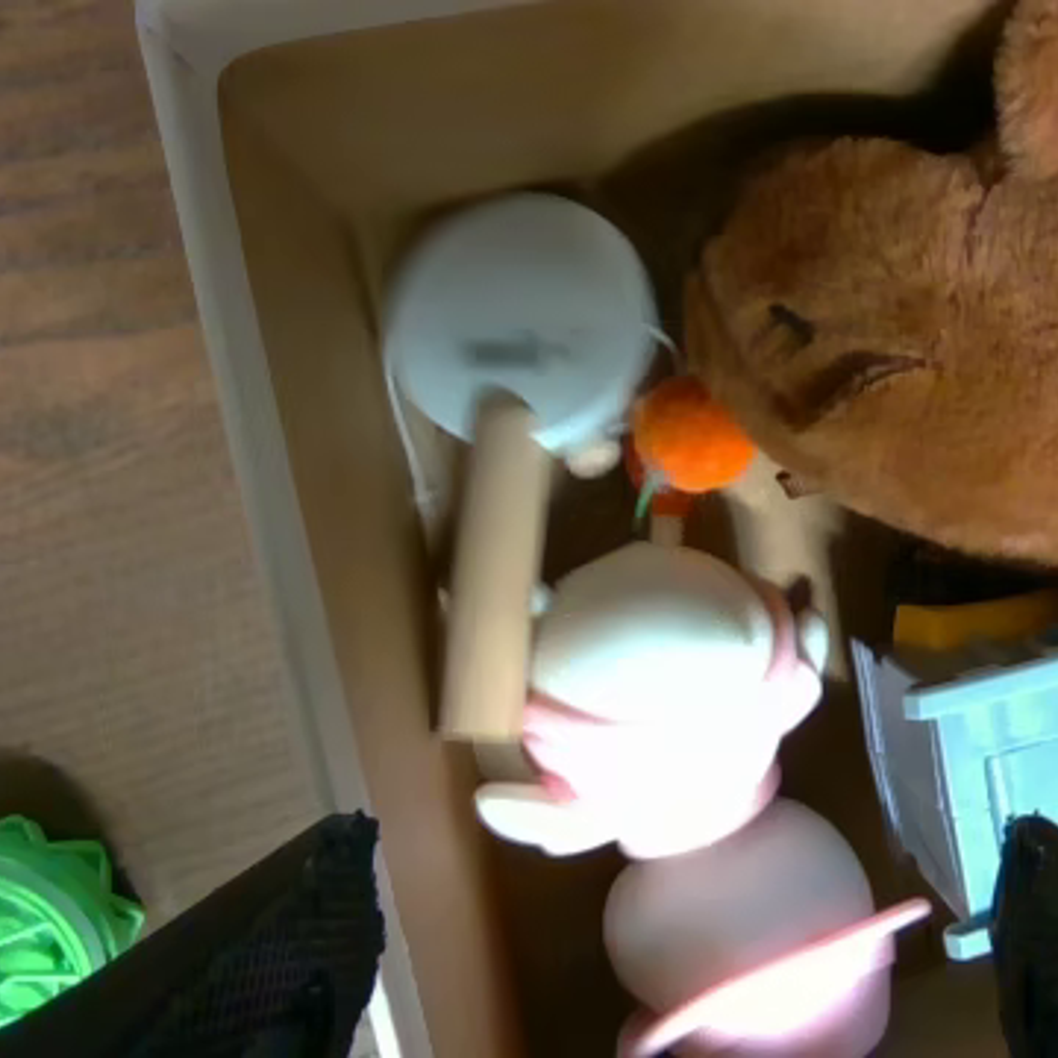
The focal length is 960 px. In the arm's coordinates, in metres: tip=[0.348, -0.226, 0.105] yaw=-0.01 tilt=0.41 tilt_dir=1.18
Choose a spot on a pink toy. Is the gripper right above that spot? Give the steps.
Pink toy: at (680, 656)
Spot straight below the gripper: (599, 691)
Error right in the picture ≈ 0.014 m
Error up in the picture ≈ 0.006 m
Picture right, in the arm's axes = (cos(yaw), sin(yaw)) = (cos(-0.01), sin(-0.01)) = (1.000, -0.010)
Picture up, in the arm's axes = (-sin(yaw), cos(yaw)) = (0.010, 1.000)
Move = error right · picture right + error up · picture up = 0.014 · (1.000, -0.010) + 0.006 · (0.010, 1.000) = (0.014, 0.006) m
Target = tip + move = (0.348, -0.226) + (0.014, 0.006) = (0.362, -0.220) m
Distance to move = √(0.014² + 0.006²) = 0.015 m
Lined up (within 0.02 m)? 0.015 < 0.02, so yes
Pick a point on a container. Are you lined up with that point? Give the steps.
Container: at (360, 113)
Spot straight below the gripper: (599, 691)
Error right in the picture ≈ -0.035 m
Error up in the picture ≈ 0.085 m
Picture right, in the arm's axes = (cos(yaw), sin(yaw)) = (cos(-0.01), sin(-0.01)) = (1.000, -0.010)
Picture up, in the arm's axes = (-sin(yaw), cos(yaw)) = (0.010, 1.000)
Move = error right · picture right + error up · picture up = -0.035 · (1.000, -0.010) + 0.085 · (0.010, 1.000) = (-0.034, 0.085) m
Target = tip + move = (0.348, -0.226) + (-0.034, 0.085) = (0.314, -0.141) m
Distance to move = √((-0.034)² + 0.085²) = 0.092 m
Lined up (within 0.02 m)? 0.092 ≥ 0.02, so no
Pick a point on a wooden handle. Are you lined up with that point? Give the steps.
Wooden handle: at (509, 465)
Spot straight below the gripper: (599, 691)
Error right in the picture ≈ -0.015 m
Error up in the picture ≈ 0.039 m
Picture right, in the arm's axes = (cos(yaw), sin(yaw)) = (cos(-0.01), sin(-0.01)) = (1.000, -0.010)
Picture up, in the arm's axes = (-sin(yaw), cos(yaw)) = (0.010, 1.000)
Move = error right · picture right + error up · picture up = -0.015 · (1.000, -0.010) + 0.039 · (0.010, 1.000) = (-0.015, 0.039) m
Target = tip + move = (0.348, -0.226) + (-0.015, 0.039) = (0.333, -0.187) m
Distance to move = √((-0.015)² + 0.039²) = 0.042 m
Lined up (within 0.02 m)? 0.042 ≥ 0.02, so no
